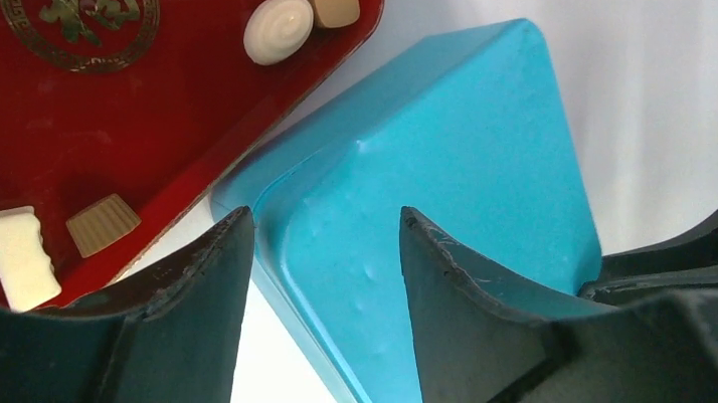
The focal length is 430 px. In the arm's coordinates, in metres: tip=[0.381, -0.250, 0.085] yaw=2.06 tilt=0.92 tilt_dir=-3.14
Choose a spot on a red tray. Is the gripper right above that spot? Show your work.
Red tray: pixel (47, 137)
Spot straight below the gripper: (304, 207)
Offset right in the image ≈ -0.082 m
Offset up in the image ≈ 0.027 m
Image right, in the arm's axes = (cos(yaw), sin(yaw)) = (cos(2.06), sin(2.06)) = (-0.470, 0.883)
Image up, in the arm's axes = (-sin(yaw), cos(yaw)) = (-0.883, -0.470)
Move = offset right × image right + offset up × image up = -0.082 × (-0.470, 0.883) + 0.027 × (-0.883, -0.470) = (0.015, -0.085) m
Goal = tip + move = (0.381, -0.250) + (0.015, -0.085) = (0.396, -0.335) m
Length of the move = √(0.015² + (-0.085)²) = 0.086 m
Lined up (within 0.02 m)? 0.086 ≥ 0.02, so no
